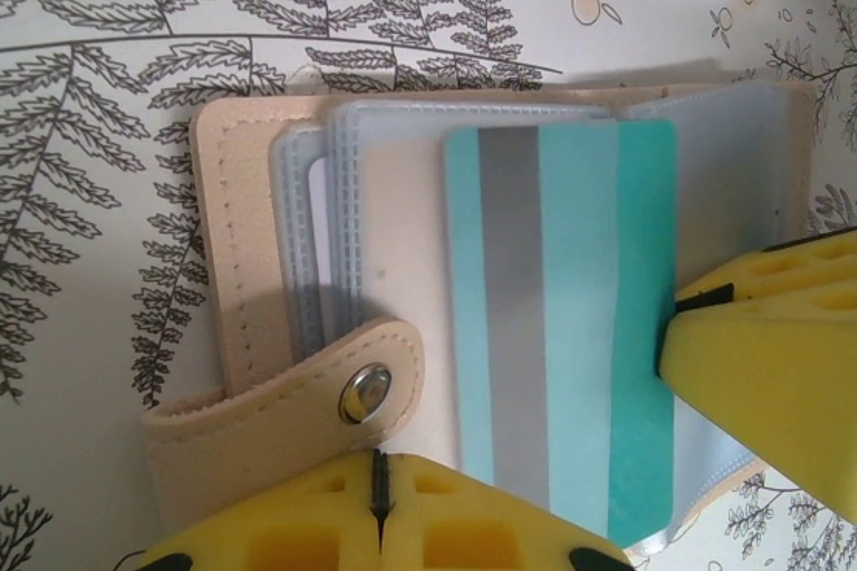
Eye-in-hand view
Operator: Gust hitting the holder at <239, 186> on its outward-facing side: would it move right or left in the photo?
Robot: right
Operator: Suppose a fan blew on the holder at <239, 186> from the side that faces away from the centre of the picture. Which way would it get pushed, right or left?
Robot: right
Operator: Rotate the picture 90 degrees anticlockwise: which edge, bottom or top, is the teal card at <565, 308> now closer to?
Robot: top
